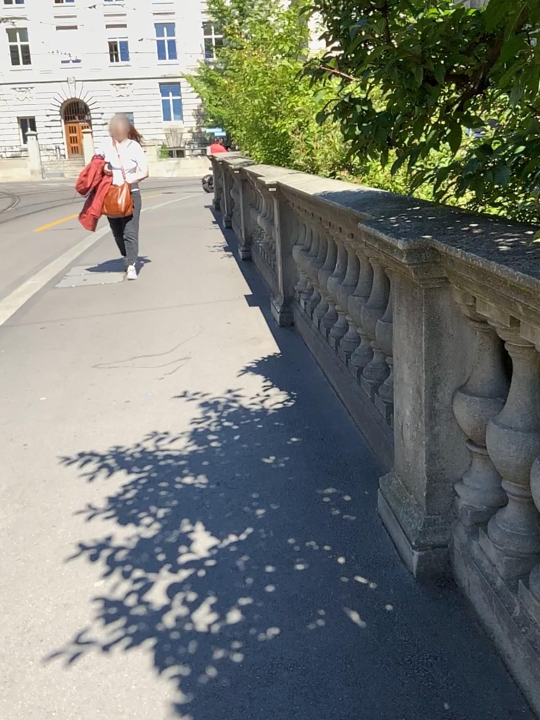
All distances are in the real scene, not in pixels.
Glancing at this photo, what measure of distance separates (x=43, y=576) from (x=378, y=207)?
170cm

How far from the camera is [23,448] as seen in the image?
344cm

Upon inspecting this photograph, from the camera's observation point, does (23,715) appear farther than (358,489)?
No

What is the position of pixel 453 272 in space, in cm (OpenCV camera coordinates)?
(47, -22, 183)

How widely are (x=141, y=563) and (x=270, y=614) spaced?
1.75 feet

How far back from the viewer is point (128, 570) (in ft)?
7.89

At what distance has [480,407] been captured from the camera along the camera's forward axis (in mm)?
2055

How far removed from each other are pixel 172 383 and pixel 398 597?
2.34 m

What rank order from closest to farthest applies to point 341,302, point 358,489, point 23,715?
1. point 23,715
2. point 358,489
3. point 341,302

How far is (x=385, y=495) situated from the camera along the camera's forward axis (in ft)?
8.05

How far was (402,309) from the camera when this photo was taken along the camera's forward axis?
2200 millimetres

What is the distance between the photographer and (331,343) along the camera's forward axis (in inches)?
155

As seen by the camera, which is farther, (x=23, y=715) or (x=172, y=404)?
(x=172, y=404)

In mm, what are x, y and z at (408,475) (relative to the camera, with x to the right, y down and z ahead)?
(441, 365, 2285)

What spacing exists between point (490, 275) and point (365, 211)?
110 cm

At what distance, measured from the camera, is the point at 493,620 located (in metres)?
1.87

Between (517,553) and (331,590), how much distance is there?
609 millimetres

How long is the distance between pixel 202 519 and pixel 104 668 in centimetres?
78

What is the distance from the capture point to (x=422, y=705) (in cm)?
175

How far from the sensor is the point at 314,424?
3.48 m

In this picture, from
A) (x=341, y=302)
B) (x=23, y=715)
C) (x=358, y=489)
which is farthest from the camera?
(x=341, y=302)

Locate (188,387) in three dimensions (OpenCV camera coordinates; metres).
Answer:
(-0.46, 0.16, 4.13)
